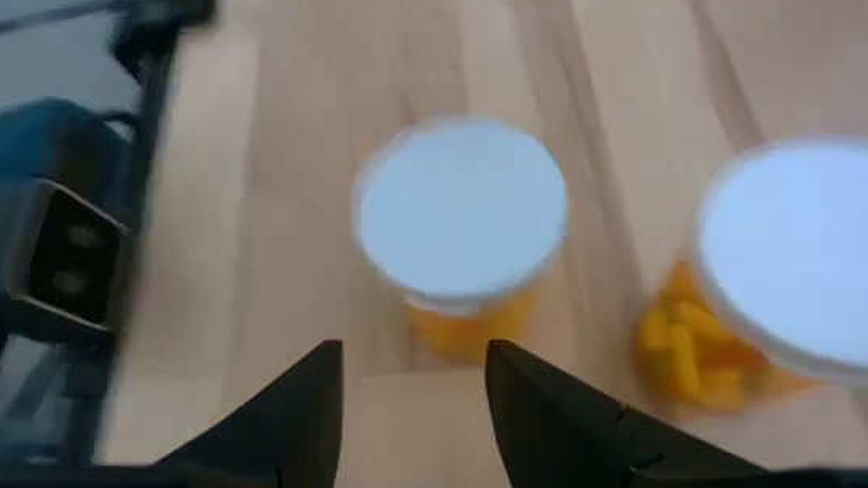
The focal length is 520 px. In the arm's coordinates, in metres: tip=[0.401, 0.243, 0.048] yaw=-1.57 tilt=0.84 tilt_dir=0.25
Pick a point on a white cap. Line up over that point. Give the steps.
White cap: pixel (459, 188)
Where the gripper would land: (448, 408)
Gap right in the image ≈ 0.013 m
Gap up in the image ≈ 0.036 m
Image right, in the arm's axes = (cos(yaw), sin(yaw)) = (cos(-1.57), sin(-1.57)) = (0.001, -1.000)
Image up, in the arm's axes = (-sin(yaw), cos(yaw)) = (1.000, 0.001)
Move = gap right × image right + gap up × image up = 0.013 × (0.001, -1.000) + 0.036 × (1.000, 0.001) = (0.036, -0.013) m
Target = tip + move = (0.401, 0.243) + (0.036, -0.013) = (0.437, 0.230) m
Distance to move = √(0.036² + (-0.013)²) = 0.038 m
Lined up before moving (within 0.02 m)? 0.038 ≥ 0.02, so no
